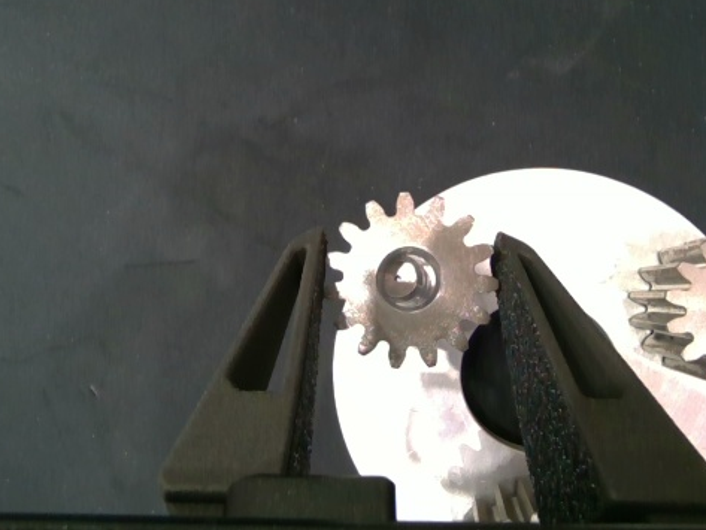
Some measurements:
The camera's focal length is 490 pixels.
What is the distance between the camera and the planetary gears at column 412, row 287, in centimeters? roughly 11.7 centimeters
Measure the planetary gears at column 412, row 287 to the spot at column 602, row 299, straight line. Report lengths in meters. roughly 0.074 meters
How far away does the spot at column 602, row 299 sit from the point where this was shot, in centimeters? roughly 15.1 centimeters
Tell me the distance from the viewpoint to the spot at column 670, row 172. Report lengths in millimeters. roughly 156 millimeters
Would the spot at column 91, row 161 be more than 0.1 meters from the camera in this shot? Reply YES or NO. YES
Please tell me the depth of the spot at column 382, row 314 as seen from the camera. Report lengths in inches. roughly 4.3 inches
